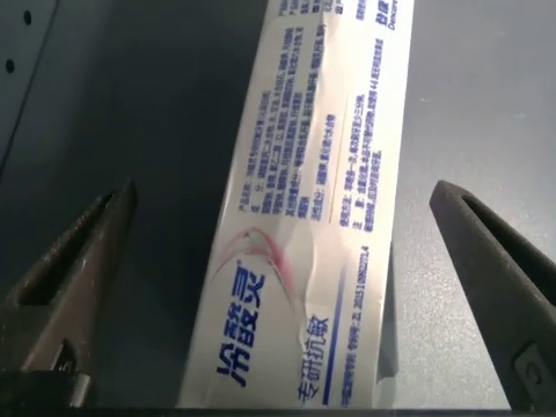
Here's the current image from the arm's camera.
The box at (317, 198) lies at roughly 3.5 inches from the camera.
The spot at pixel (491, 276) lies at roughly 3.7 inches from the camera.
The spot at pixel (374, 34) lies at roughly 3.9 inches from the camera.
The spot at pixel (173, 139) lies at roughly 6.3 inches from the camera.
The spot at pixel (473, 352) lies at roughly 5.4 inches from the camera.
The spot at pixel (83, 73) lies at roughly 6.5 inches from the camera.
